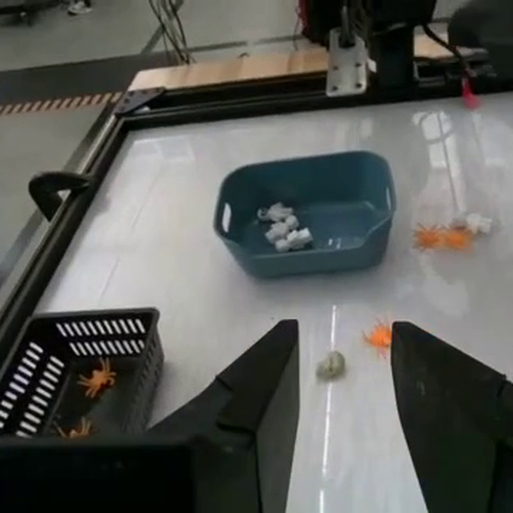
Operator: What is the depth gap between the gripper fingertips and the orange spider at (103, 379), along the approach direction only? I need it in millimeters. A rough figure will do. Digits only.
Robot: 220
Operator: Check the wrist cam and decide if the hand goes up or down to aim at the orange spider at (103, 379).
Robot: down
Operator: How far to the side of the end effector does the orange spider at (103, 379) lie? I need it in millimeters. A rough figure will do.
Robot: left: 174
